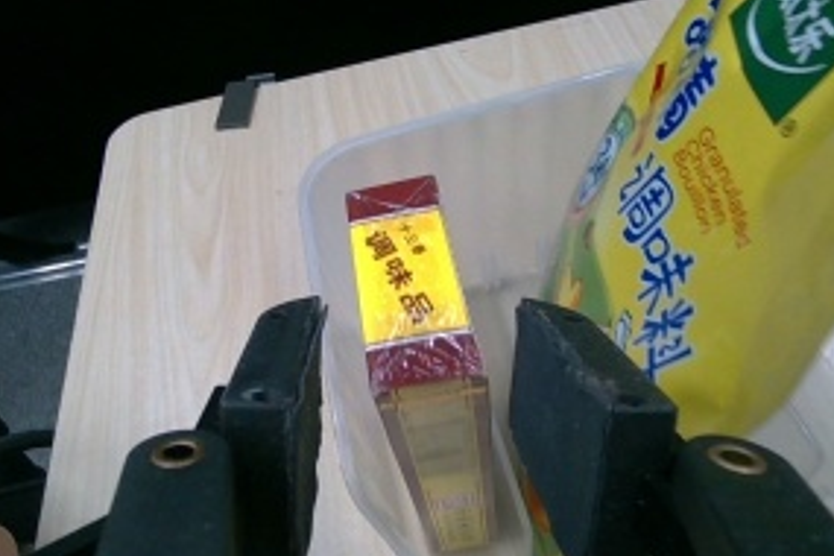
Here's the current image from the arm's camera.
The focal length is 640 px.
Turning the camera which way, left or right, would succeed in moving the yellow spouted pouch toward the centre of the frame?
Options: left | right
right

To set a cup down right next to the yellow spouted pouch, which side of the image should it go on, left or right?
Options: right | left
right

